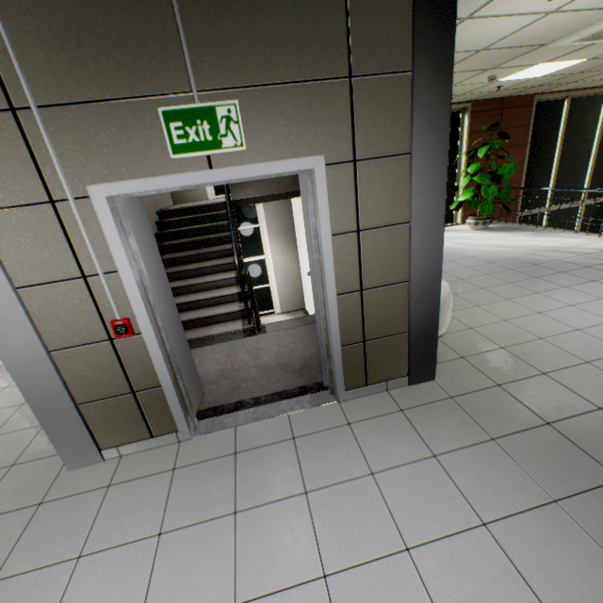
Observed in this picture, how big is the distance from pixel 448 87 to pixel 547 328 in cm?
308

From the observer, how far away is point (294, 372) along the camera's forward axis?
346 cm

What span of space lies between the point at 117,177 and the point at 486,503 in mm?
3142

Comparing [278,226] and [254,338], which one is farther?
[278,226]

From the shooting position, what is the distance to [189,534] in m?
1.98

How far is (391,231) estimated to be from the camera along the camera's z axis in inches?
95.1

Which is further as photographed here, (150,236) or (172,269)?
(172,269)

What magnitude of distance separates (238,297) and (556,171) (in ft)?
36.1

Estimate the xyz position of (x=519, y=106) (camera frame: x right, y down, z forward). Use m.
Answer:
(6.12, -5.45, 8.45)

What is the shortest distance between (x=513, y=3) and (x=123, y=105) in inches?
143

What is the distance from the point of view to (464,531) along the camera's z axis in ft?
5.91

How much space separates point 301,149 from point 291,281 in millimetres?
6928

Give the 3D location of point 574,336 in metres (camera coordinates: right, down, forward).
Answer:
(3.09, 0.40, 3.41)

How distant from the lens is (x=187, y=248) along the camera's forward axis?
5.49 metres

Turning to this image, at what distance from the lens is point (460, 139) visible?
862 cm

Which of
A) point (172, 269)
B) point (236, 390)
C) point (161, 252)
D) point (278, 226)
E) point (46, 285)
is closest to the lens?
point (46, 285)

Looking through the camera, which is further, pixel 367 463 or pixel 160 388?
pixel 160 388

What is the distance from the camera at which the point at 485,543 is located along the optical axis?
1.74m

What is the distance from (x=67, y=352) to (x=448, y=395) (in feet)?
10.6

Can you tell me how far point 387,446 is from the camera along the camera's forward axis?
241 cm

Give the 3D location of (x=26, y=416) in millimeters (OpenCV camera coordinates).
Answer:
(-3033, 1275, 3330)

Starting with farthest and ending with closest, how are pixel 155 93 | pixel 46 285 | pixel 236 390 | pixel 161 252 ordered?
pixel 161 252, pixel 236 390, pixel 46 285, pixel 155 93

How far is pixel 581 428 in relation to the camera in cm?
234
